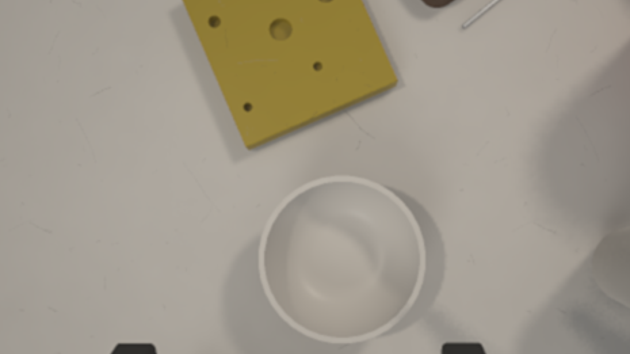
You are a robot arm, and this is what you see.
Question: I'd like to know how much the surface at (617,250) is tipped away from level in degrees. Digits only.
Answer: 81

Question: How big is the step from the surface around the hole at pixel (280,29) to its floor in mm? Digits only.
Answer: 5

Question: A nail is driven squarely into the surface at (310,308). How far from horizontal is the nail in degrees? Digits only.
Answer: 38

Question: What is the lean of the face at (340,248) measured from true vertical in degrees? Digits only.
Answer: 90

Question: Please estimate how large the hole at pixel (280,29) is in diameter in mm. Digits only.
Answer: 13

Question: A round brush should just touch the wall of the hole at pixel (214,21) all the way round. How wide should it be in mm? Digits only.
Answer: 7

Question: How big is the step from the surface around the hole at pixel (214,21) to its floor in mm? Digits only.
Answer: 5

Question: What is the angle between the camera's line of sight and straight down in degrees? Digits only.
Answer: 8

